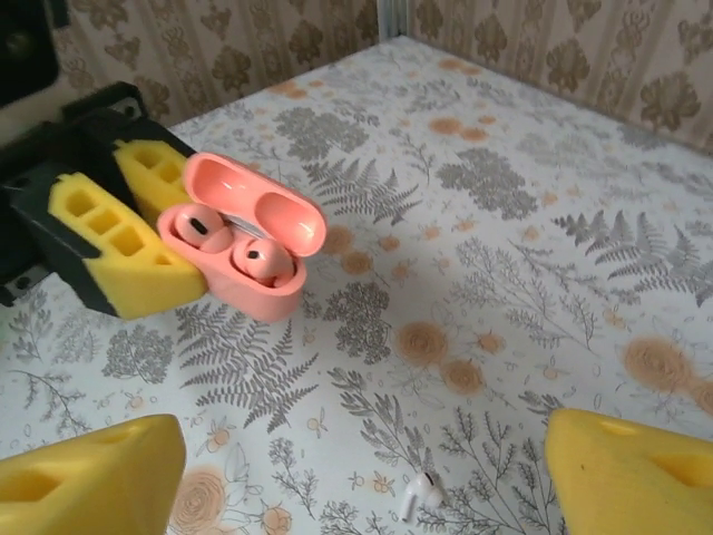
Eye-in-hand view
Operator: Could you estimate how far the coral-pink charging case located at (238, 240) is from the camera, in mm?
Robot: It's roughly 164 millimeters from the lens.
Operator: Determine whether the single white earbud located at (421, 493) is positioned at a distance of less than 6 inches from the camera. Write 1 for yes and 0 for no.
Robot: 0
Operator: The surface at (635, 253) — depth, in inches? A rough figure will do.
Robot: The surface at (635, 253) sits about 15 inches away.
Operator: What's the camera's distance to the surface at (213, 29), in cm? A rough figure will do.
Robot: The surface at (213, 29) sits about 66 centimeters away.
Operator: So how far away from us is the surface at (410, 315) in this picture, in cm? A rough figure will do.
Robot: 37 centimeters from the camera.
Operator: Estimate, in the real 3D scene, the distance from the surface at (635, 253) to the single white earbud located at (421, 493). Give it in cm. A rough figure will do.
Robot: Around 29 centimeters, point to point.
